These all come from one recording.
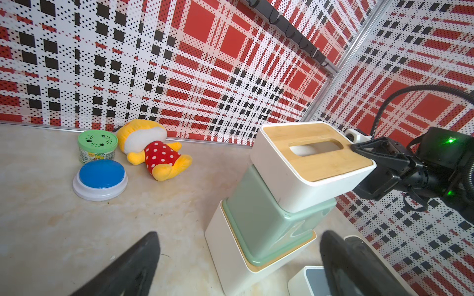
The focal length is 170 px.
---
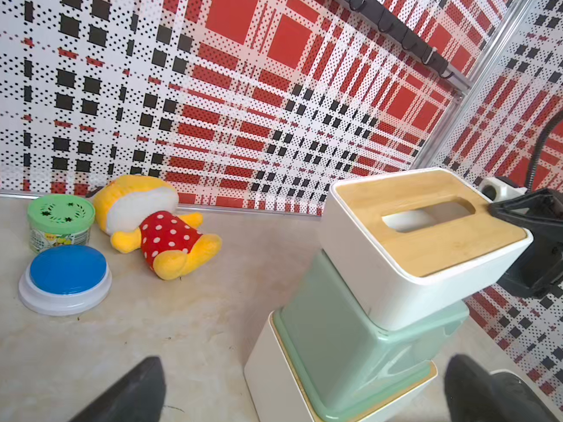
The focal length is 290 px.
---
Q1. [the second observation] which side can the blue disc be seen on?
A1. left

